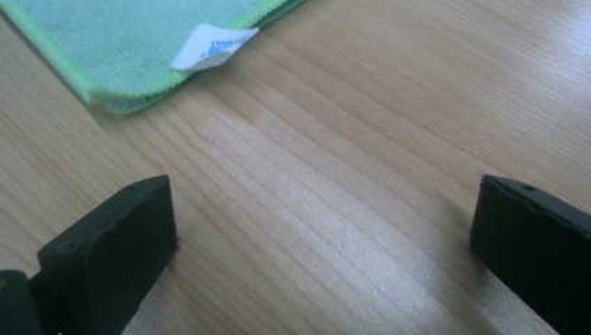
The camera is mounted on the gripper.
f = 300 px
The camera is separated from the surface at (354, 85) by 12.4 centimetres.
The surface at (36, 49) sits 13.6 centimetres from the camera.
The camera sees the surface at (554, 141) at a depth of 11.1 centimetres.
